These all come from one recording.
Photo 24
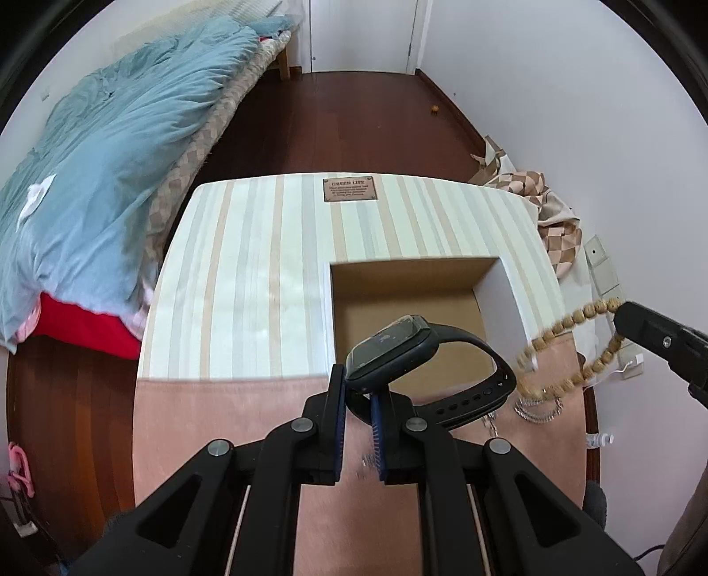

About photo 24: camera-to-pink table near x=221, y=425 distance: 23.0 cm
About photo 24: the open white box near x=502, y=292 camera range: 24.8 cm
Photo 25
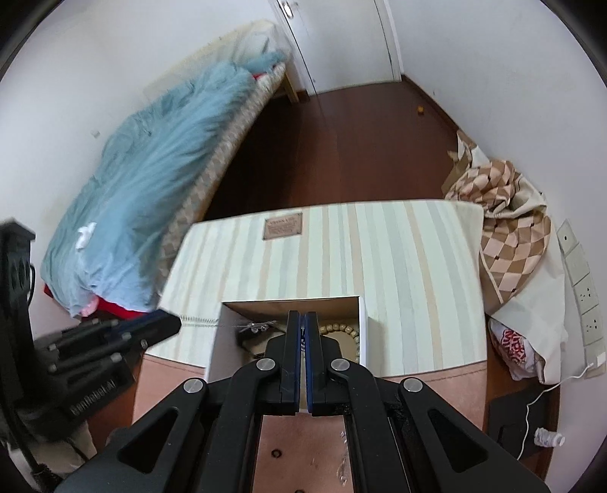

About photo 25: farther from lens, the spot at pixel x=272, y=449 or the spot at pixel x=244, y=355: The spot at pixel x=244, y=355
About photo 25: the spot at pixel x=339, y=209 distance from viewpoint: 39.3 cm
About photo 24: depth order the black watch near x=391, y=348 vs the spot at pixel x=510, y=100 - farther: The spot at pixel x=510, y=100
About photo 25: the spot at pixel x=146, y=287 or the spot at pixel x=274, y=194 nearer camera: The spot at pixel x=146, y=287
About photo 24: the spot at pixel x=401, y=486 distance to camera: 21.6 cm
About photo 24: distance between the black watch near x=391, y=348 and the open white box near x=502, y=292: 20.2 cm
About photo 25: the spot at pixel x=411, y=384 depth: 6.4 cm
